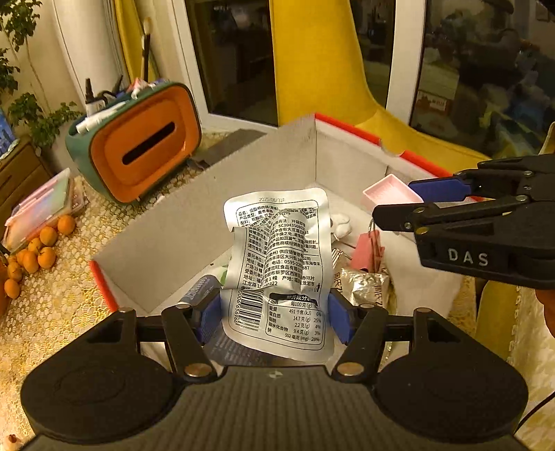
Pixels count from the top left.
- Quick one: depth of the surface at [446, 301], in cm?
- ~22.1 cm.
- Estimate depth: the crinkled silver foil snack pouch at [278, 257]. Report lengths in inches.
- ~5.2 in.
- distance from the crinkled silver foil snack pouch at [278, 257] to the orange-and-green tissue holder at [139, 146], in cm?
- ~28.9 cm.
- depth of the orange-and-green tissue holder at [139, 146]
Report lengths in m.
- ~0.310 m.
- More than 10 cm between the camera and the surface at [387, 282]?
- Yep.
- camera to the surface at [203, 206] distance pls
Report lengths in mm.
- ~230 mm.
